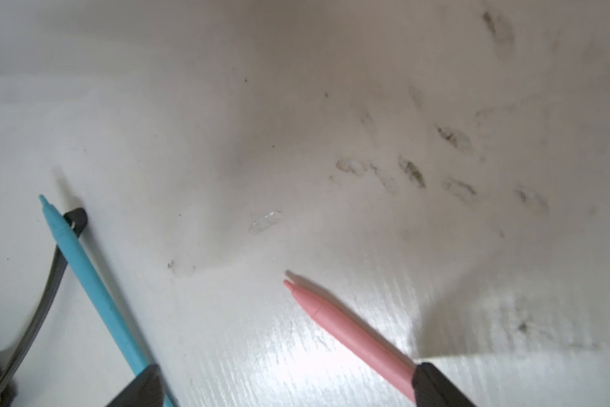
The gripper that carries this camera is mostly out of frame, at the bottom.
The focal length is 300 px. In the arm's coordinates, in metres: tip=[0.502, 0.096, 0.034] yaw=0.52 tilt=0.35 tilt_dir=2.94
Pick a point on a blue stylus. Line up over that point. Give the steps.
Blue stylus: pixel (100, 293)
Where the gripper would land: (297, 344)
Error right in the image: about -0.084 m
Error up in the image: about 0.011 m
Image right, in the arm's axes = (cos(yaw), sin(yaw)) = (cos(0.52), sin(0.52)) = (0.868, 0.497)
Image up, in the arm's axes = (-sin(yaw), cos(yaw)) = (-0.497, 0.868)
Move = error right * image right + error up * image up = -0.084 * (0.868, 0.497) + 0.011 * (-0.497, 0.868) = (-0.078, -0.032) m
New position = tip + move = (0.502, 0.096) + (-0.078, -0.032) = (0.424, 0.064) m
Distance to move = sqrt((-0.078)^2 + (-0.032)^2) = 0.084 m
Lined up already (within 0.02 m)? 0.084 >= 0.02, so no
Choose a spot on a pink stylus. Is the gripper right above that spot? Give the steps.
Pink stylus: pixel (350, 330)
Where the gripper would land: (297, 344)
Error right in the image: about 0.020 m
Error up in the image: about 0.011 m
Image right, in the arm's axes = (cos(yaw), sin(yaw)) = (cos(0.52), sin(0.52)) = (0.868, 0.497)
Image up, in the arm's axes = (-sin(yaw), cos(yaw)) = (-0.497, 0.868)
Move = error right * image right + error up * image up = 0.020 * (0.868, 0.497) + 0.011 * (-0.497, 0.868) = (0.012, 0.019) m
New position = tip + move = (0.502, 0.096) + (0.012, 0.019) = (0.514, 0.115) m
Distance to move = sqrt(0.012^2 + 0.019^2) = 0.022 m
Lined up (within 0.02 m)? 0.022 >= 0.02, so no
